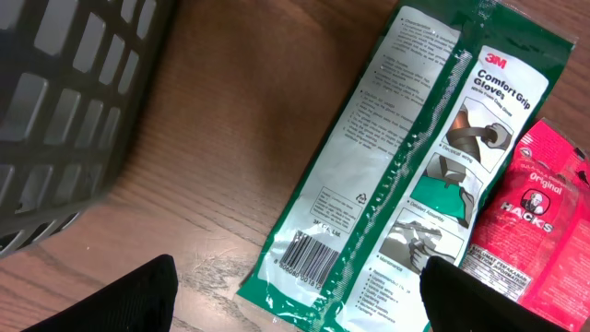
1. Quick one: left or right to line the gripper up with the green glove package?
Right
2. Identify the direction, left or right, in which the red snack bag at pixel (527,258) must move to be horizontally centred in the picture.
Left
3. up or down in the image to move the gripper away from the green glove package?
Down
